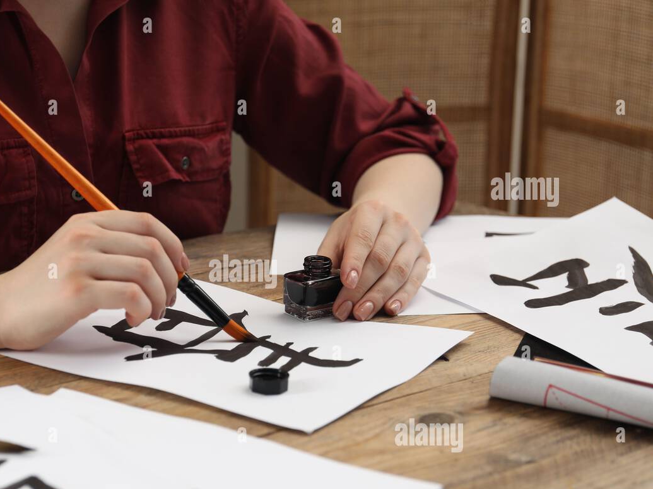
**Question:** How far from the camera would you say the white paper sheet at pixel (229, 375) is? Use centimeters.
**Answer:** about 74.4 centimeters

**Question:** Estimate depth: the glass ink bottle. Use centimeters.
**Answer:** about 83.7 centimeters

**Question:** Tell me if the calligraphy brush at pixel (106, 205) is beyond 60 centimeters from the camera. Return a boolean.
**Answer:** true

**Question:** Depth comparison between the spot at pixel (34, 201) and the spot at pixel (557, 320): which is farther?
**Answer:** the spot at pixel (34, 201)

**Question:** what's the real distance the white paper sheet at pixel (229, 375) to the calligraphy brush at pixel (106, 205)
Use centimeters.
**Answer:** about 15.3 centimeters

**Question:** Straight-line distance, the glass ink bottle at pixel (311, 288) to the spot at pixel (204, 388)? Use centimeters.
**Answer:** about 14.0 centimeters

